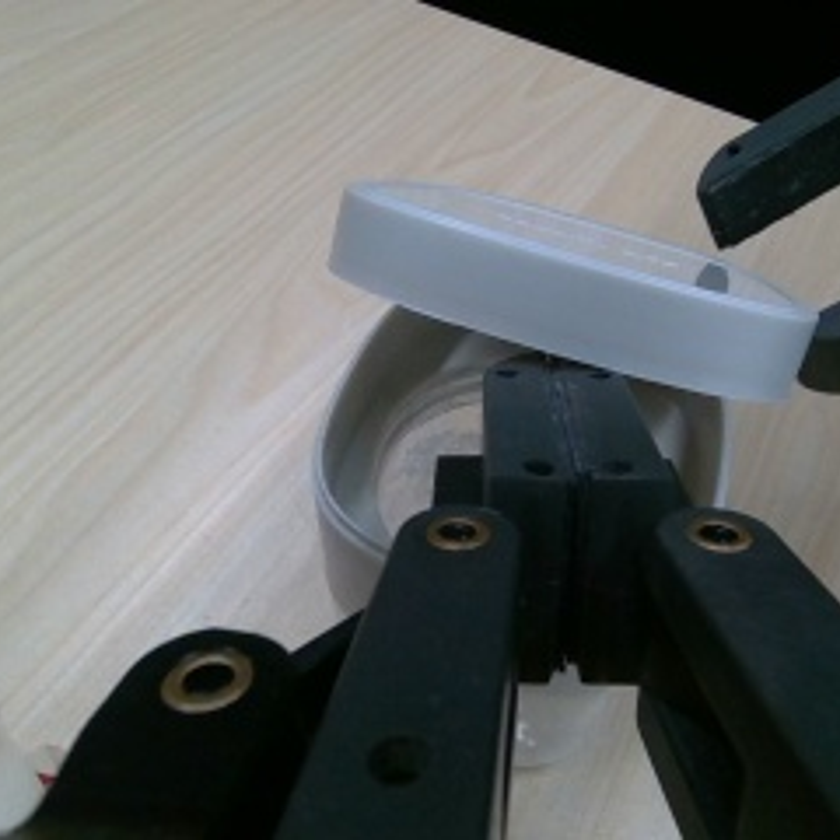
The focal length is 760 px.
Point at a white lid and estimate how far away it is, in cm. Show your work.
Position in the image: (551, 281)
Edges: (339, 221), (804, 353)
Size in pixels = sqrt((804 - 339)^2 + (353 - 221)^2) = 483 px
Real size: about 7.5 cm
Distance = focal length * real size / size in pixels = 760 * 7.5 / 483 = 11.8 cm
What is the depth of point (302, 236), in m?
0.325
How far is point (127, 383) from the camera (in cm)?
26.8
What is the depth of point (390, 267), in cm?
11.2
